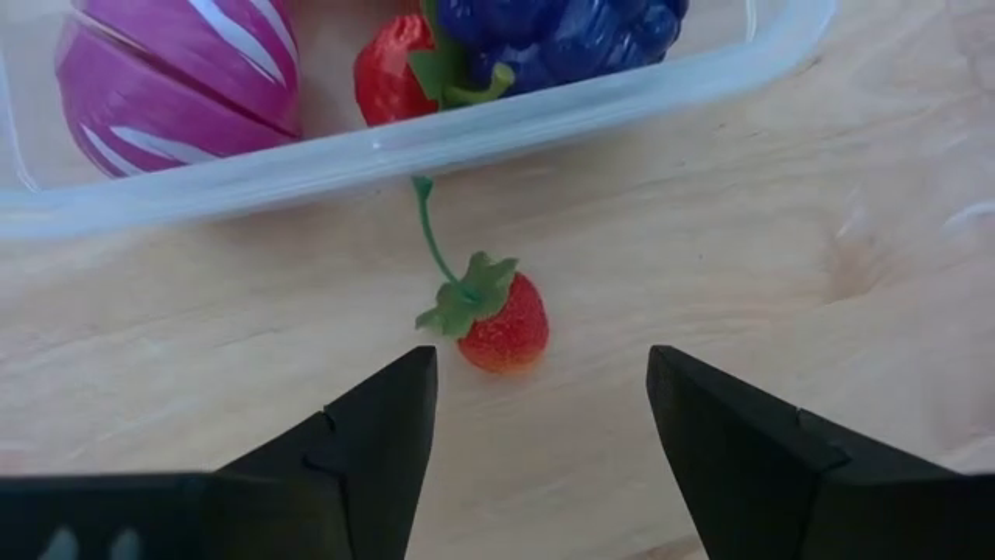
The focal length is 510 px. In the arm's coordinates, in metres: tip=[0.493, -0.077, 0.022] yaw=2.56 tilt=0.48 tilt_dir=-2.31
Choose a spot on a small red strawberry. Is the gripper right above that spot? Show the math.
Small red strawberry: at (501, 321)
Spot straight below the gripper: (533, 368)
Gap right in the image ≈ -0.010 m
Gap up in the image ≈ 0.011 m
Image right, in the arm's axes = (cos(yaw), sin(yaw)) = (cos(2.56), sin(2.56)) = (-0.836, 0.549)
Image up, in the arm's axes = (-sin(yaw), cos(yaw)) = (-0.549, -0.836)
Move = gap right · image right + gap up · image up = -0.010 · (-0.836, 0.549) + 0.011 · (-0.549, -0.836) = (0.002, -0.015) m
Target = tip + move = (0.493, -0.077) + (0.002, -0.015) = (0.495, -0.092) m
Length of the move = √(0.002² + (-0.015)²) = 0.015 m
Lined up (within 0.02 m)? 0.015 < 0.02, so yes
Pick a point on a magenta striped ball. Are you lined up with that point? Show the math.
Magenta striped ball: at (179, 75)
Spot straight below the gripper: (533, 368)
Gap right in the image ≈ -0.072 m
Gap up in the image ≈ 0.057 m
Image right, in the arm's axes = (cos(yaw), sin(yaw)) = (cos(2.56), sin(2.56)) = (-0.836, 0.549)
Image up, in the arm's axes = (-sin(yaw), cos(yaw)) = (-0.549, -0.836)
Move = gap right · image right + gap up · image up = -0.072 · (-0.836, 0.549) + 0.057 · (-0.549, -0.836) = (0.029, -0.087) m
Target = tip + move = (0.493, -0.077) + (0.029, -0.087) = (0.522, -0.164) m
Length of the move = √(0.029² + (-0.087)²) = 0.092 m
Lined up (within 0.02 m)? 0.092 ≥ 0.02, so no
